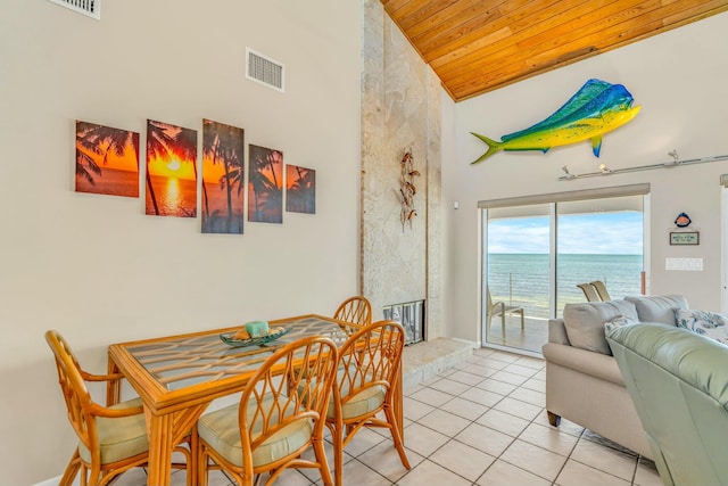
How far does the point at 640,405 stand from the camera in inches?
48.1

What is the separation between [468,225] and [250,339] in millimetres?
3517

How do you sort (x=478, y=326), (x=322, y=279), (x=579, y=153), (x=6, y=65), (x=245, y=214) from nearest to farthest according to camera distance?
(x=6, y=65) < (x=245, y=214) < (x=322, y=279) < (x=579, y=153) < (x=478, y=326)

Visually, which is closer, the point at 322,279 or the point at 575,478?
the point at 575,478

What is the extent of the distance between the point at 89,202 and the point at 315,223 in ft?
5.34

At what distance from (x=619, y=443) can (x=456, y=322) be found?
104 inches

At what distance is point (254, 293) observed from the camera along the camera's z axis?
2660mm

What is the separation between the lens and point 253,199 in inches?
104

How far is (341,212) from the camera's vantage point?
3318 millimetres

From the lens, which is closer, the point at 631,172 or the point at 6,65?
the point at 6,65

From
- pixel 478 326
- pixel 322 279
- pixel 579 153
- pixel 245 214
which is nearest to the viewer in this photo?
pixel 245 214

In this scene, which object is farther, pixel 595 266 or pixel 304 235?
pixel 595 266

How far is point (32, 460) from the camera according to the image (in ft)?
5.79

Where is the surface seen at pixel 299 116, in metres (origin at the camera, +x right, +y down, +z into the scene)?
(-0.57, -1.12, 2.97)

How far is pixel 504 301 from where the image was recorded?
178 inches

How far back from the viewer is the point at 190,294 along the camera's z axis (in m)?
2.32

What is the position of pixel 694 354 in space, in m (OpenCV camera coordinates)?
(0.93, 0.31, 0.94)

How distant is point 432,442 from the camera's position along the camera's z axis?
7.67ft

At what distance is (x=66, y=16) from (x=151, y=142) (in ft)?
2.46

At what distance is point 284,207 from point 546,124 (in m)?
3.21

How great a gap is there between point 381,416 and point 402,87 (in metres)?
3.50

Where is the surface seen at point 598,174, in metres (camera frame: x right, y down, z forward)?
(2.54, -0.74, 3.63)

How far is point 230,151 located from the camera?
251 centimetres
